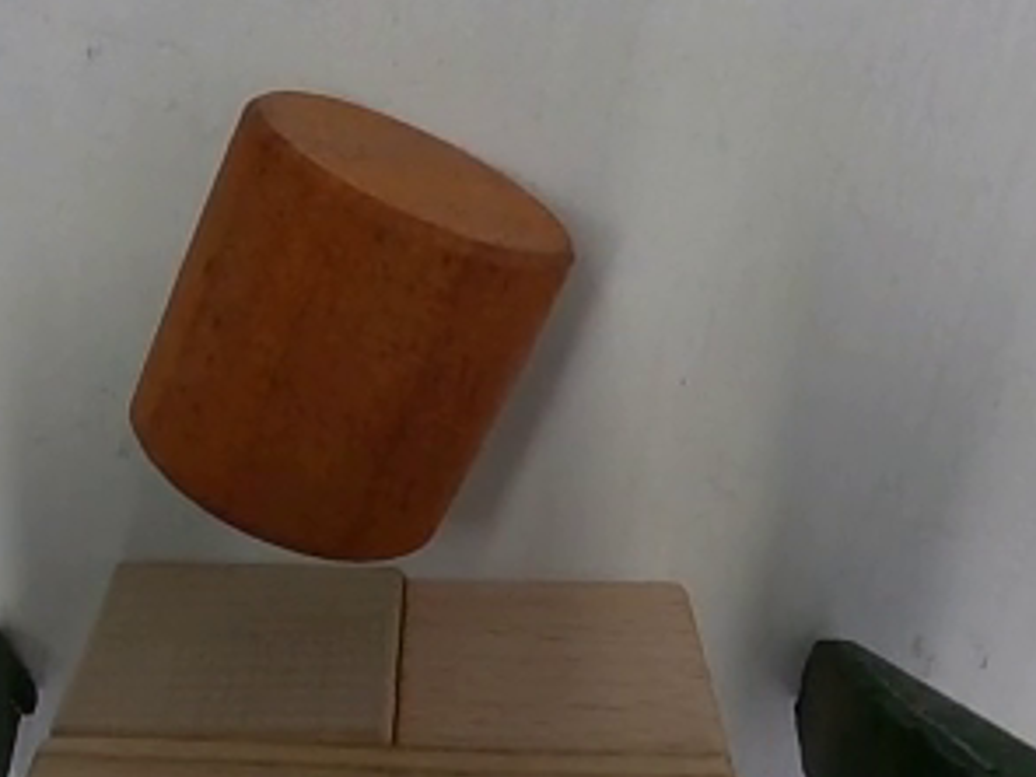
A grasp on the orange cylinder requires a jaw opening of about 27 millimeters.
